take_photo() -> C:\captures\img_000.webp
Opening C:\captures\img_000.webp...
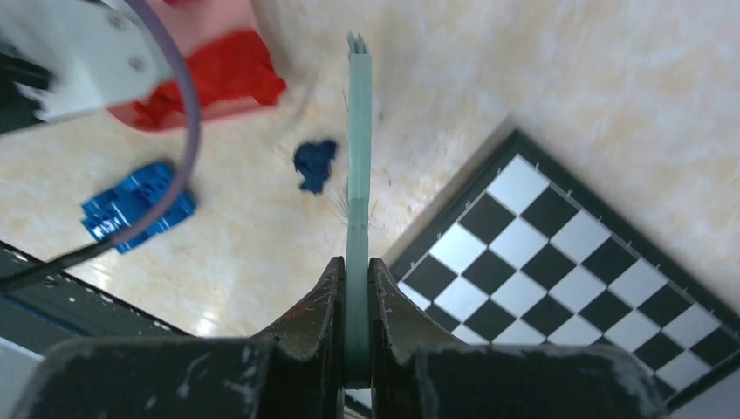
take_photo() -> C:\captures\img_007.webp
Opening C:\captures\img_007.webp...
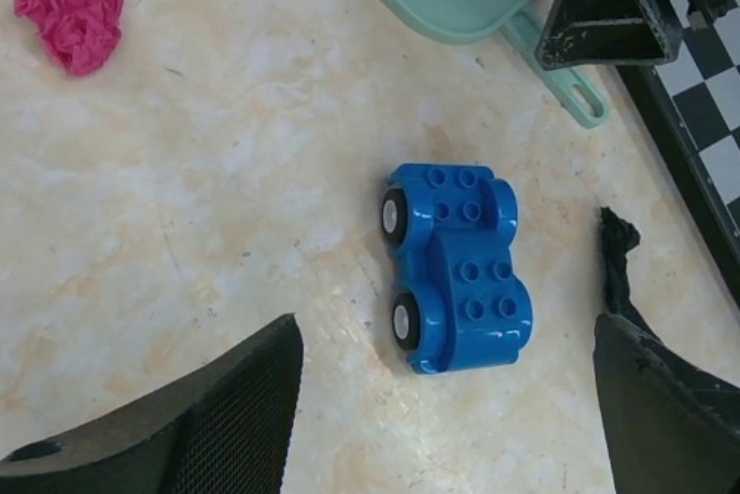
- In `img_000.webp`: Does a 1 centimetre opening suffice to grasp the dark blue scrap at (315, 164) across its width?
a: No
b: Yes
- a
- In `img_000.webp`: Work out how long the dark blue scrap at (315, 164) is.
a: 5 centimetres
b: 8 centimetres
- a
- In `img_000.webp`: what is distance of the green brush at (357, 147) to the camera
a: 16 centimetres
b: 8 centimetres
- a
